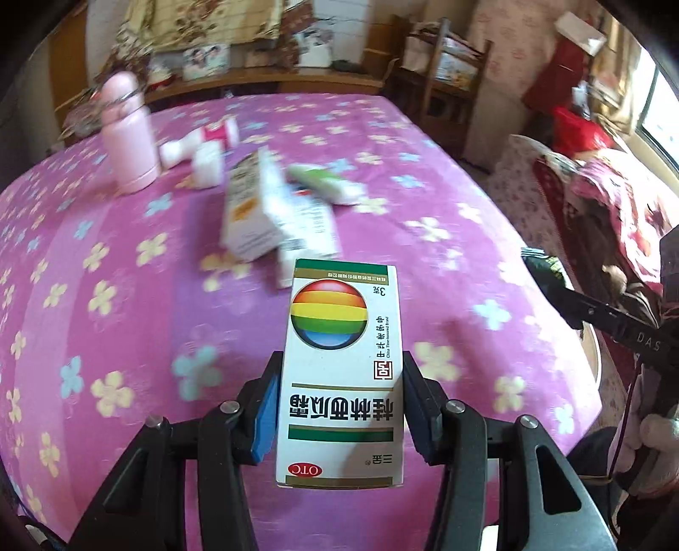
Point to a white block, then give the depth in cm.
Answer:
(208, 168), 24.4 cm

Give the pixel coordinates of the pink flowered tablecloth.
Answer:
(127, 297)

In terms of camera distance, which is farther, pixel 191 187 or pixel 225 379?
pixel 191 187

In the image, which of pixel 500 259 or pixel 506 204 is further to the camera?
pixel 506 204

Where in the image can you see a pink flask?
(127, 136)

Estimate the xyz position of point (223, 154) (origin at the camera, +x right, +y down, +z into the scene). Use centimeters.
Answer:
(-16.8, -20.0, 31.6)

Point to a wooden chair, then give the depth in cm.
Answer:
(441,81), 98.1 cm

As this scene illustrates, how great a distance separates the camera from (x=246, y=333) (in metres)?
0.180

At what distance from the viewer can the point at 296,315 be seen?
11.1cm

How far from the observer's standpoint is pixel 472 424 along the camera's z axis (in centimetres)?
6.5

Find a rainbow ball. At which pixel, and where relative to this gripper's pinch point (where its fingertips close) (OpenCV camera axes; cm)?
(329,315), offset (-0.3, -2.4, -1.9)

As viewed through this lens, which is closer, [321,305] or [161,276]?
[321,305]

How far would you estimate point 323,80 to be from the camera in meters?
1.016

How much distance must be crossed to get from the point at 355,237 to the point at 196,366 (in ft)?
0.598

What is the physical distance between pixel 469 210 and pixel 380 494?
349 mm

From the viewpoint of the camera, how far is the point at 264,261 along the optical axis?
218mm

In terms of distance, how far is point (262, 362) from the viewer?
6.69 inches

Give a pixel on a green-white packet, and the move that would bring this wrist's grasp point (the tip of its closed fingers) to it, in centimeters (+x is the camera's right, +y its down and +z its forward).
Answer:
(327,185), offset (-1.1, -14.0, 11.2)

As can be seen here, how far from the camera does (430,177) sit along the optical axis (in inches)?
13.95

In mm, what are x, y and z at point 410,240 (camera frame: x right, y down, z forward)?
(75, -53, 261)

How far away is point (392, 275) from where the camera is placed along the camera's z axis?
0.413ft

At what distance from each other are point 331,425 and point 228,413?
3.9 cm

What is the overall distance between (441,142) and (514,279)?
1.342 meters
